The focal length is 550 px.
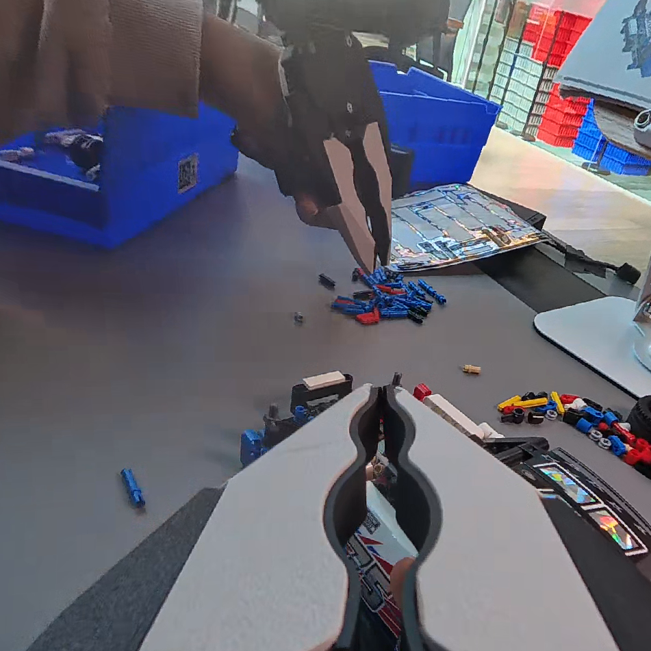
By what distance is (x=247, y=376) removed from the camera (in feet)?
1.167

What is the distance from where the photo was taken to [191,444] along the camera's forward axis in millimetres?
295

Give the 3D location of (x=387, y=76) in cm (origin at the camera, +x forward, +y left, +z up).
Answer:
(92.3, -10.1, 35.2)

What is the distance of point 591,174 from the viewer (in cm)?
450.2

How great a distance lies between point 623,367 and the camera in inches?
16.82

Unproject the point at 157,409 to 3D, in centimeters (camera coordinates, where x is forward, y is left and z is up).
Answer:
(31.7, 9.3, -5.2)

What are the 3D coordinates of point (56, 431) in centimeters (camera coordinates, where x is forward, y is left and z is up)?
(29.1, 13.5, -5.9)

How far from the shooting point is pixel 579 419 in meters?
0.348

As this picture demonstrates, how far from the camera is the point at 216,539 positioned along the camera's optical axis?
0.083m

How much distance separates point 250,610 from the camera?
69mm

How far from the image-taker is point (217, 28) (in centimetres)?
43.1

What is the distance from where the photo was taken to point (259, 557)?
78 mm
